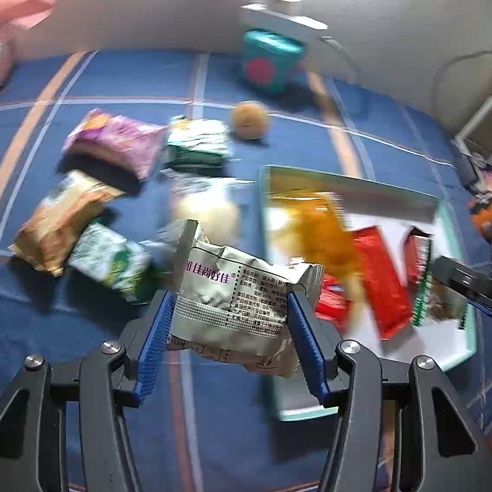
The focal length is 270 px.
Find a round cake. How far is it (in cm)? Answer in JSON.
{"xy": [248, 121], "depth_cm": 29.9}
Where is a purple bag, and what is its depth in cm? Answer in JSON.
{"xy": [116, 142], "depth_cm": 25.2}
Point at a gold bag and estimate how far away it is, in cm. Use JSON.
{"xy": [58, 224], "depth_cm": 20.7}
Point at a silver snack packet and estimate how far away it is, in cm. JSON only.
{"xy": [233, 299], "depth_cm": 12.4}
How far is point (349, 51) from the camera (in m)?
0.383
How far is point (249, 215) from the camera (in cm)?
27.9
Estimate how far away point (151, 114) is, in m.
0.322
